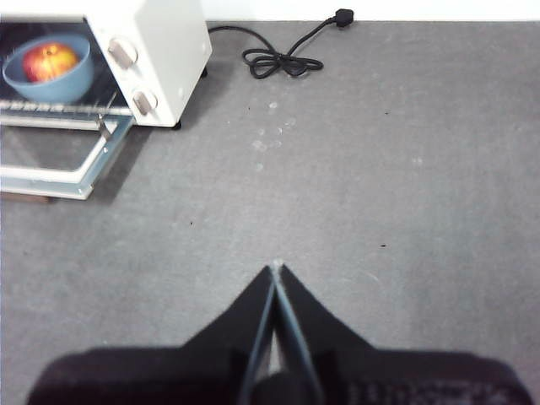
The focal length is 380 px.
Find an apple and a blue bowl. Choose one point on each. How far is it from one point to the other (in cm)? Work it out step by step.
Apple: pixel (47, 61), depth ≈ 50.4 cm
Blue bowl: pixel (70, 86), depth ≈ 51.3 cm
Offset in the image plane ≈ 4.1 cm
Depth offset = 51.3 - 50.4 = 0.9 cm
Straight-line distance = √(offset in the image plane² + depth offset²) = √(4.1² + 0.9²) = 4.2 cm
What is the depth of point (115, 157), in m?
0.593
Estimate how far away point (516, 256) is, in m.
0.433
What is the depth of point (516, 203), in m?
0.475
